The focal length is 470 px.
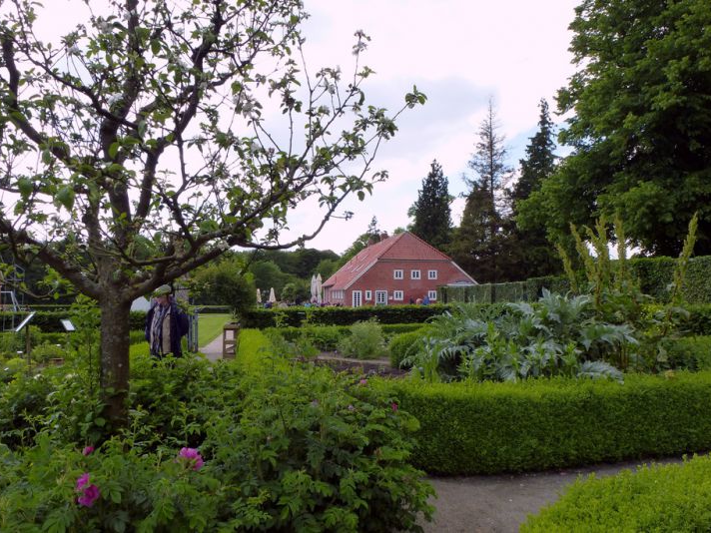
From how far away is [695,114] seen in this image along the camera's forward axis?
14.1m

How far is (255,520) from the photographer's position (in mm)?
1846

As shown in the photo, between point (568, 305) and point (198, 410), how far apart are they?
527 centimetres

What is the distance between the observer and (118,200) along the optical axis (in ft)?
10.7

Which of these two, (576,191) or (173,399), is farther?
(576,191)

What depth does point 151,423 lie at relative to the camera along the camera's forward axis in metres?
3.23

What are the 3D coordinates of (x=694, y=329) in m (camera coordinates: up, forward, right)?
(-1.32, 9.80, 7.03)

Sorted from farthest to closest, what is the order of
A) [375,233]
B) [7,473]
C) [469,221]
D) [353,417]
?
[375,233], [469,221], [353,417], [7,473]

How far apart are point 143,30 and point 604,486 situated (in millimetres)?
3465

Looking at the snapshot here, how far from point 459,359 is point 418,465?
2.22 m

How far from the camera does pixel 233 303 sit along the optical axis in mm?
17767

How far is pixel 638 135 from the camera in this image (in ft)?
50.5

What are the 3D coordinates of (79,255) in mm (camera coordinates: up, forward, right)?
(88, 3590, -2116)

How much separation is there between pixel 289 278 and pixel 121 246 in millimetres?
73991

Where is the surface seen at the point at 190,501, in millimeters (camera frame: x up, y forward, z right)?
(-941, 1878, -662)

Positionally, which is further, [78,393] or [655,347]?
[655,347]

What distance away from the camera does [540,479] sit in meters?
4.48

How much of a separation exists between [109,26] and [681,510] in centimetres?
374

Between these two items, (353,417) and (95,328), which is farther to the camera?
(95,328)

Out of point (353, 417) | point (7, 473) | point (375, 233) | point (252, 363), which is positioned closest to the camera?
point (7, 473)

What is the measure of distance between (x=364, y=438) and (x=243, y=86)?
2.11 meters

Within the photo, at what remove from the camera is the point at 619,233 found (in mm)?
6630

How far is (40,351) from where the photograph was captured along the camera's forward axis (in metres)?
4.66
